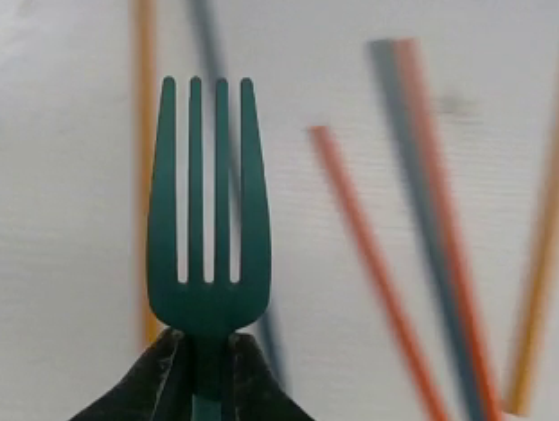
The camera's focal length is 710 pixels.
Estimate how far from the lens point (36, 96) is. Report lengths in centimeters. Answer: 23.9 centimeters
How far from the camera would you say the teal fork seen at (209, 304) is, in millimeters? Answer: 133 millimeters
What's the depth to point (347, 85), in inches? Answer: 10.9 inches
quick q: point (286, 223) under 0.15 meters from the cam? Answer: No
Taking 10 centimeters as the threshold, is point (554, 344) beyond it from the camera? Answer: Yes
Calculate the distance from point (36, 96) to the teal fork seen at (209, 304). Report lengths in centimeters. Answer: 13.9 centimeters
